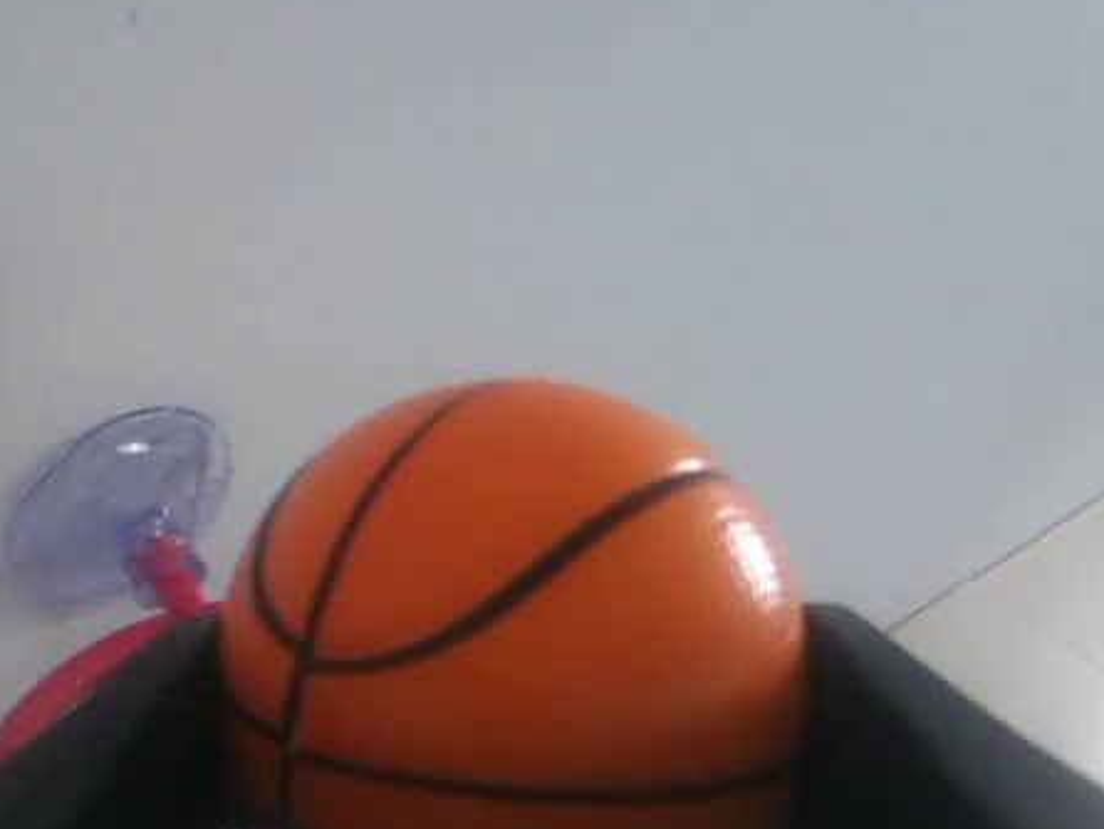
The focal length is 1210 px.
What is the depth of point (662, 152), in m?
0.24
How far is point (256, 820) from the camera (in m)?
0.10
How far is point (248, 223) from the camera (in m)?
0.18
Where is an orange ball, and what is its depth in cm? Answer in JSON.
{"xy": [516, 624], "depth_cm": 9.8}
